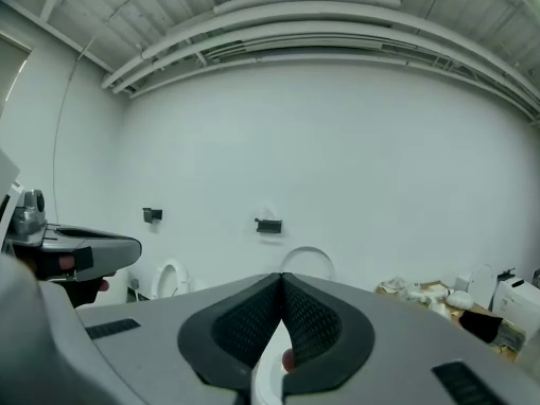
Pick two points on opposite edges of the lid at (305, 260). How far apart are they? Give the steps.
Real size ≈ 29.4 cm
Opposite edges: (284, 257), (334, 265)
Size in the image = √((334 - 284)² + (265 - 257)²) = 51 px
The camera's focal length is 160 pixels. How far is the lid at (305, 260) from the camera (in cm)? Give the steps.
Distance = focal length × real size / size in the image = 160 × 29.4 / 51 = 92.2 cm
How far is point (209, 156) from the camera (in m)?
1.22
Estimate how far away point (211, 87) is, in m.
1.28
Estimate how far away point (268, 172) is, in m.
1.14
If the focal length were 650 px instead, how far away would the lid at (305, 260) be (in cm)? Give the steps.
Distance = focal length × real size / size in the image = 650 × 29.4 / 51 = 374.7 cm
